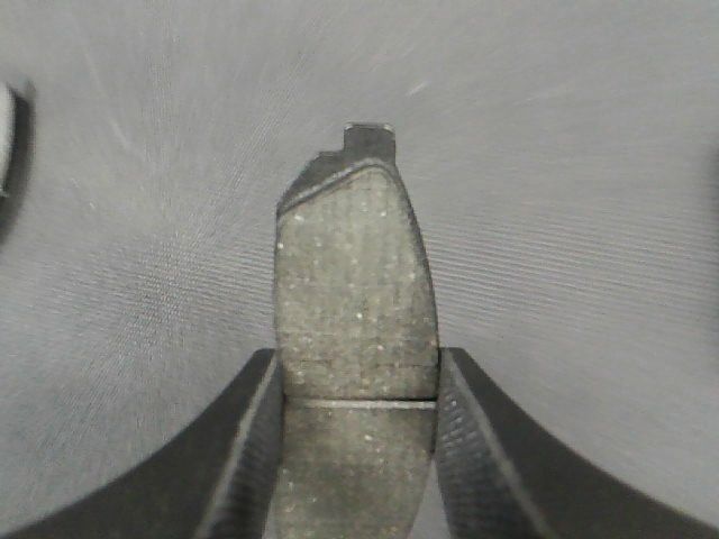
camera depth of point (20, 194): 0.278 meters
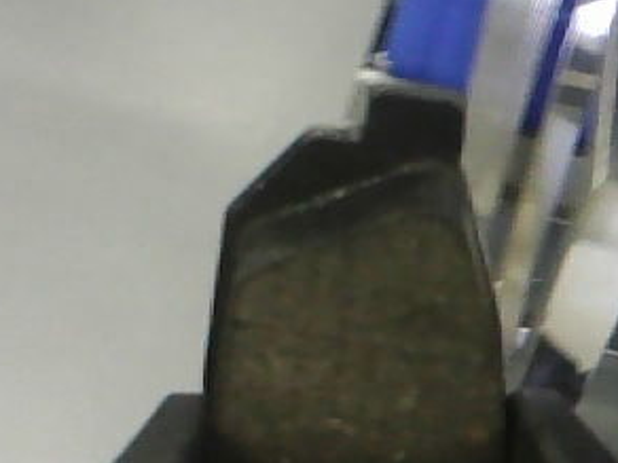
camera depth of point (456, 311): 0.113 meters
